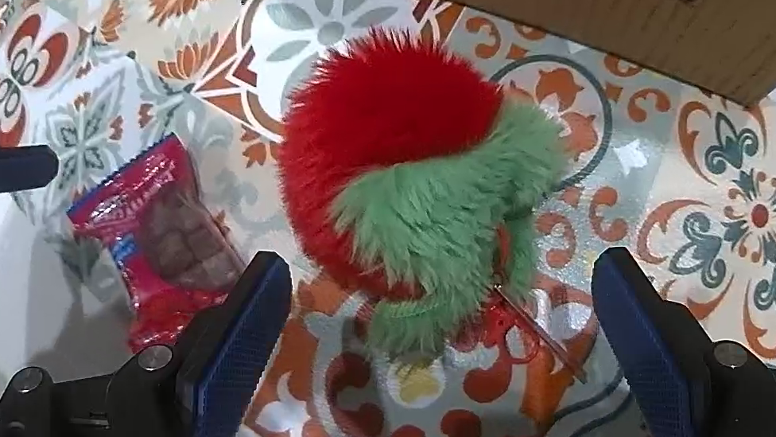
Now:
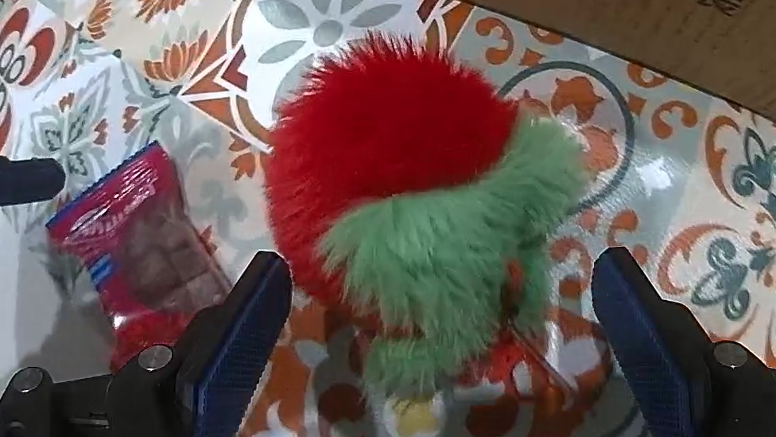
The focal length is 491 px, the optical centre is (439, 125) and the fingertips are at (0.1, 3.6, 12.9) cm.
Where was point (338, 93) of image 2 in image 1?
[344, 79]
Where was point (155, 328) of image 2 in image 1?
[174, 302]
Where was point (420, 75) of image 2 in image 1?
[417, 62]
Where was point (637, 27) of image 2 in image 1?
[610, 21]
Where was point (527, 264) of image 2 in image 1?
[515, 234]
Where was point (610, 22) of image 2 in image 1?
[586, 17]
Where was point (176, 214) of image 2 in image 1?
[192, 199]
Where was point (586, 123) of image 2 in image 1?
[567, 110]
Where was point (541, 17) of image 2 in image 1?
[524, 15]
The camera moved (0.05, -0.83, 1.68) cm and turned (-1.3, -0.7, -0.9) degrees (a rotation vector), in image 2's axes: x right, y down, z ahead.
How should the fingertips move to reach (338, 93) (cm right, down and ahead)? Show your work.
In image 1: (344, 79)
Lens distortion: small
Corrected for the turn = (344, 79) rotated by (1.3, 0.7, 0.9) degrees = (351, 66)
Shift in y = 66 - 93 = -27 px
Pixels from centre = 66 - 125 = -59 px
Depth = (focal length * move down - pixels from centre * move ahead) / shift = (491 * (-0.83) - (-59) * 1.68) / (-27) = (-407.53 - (-99.12)) / (-27) = -308.41 / (-27) = 11.4 cm
Right of the camera = (x - centre x) * depth / focal length = (338 - 439) * 11.4 / 491 = -2.3 cm
Down from the camera = (y - centre y) * depth / focal length = (93 - 125) * 11.4 / 491 = -0.7 cm
From the fingertips = (right, down, depth) - fingertips = (-2.3, -0.7, 11.4) - (0.1, 3.6, 12.9) = (-2.4, -4.3, -1.5) cm
Would the fingertips close on that exact spot? no
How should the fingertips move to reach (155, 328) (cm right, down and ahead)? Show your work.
In image 1: (174, 302)
Lens distortion: too large to triangulate
Estimated depth ~ 12.2 cm
Right of the camera ~ -8.6 cm
Down from the camera ~ 6.2 cm
From the fingertips = (right, down, depth) - fingertips = (-8.6, 6.2, 12.2) - (0.1, 3.6, 12.9) = (-8.7, 2.6, -0.7) cm
Would the fingertips close on that exact spot? no
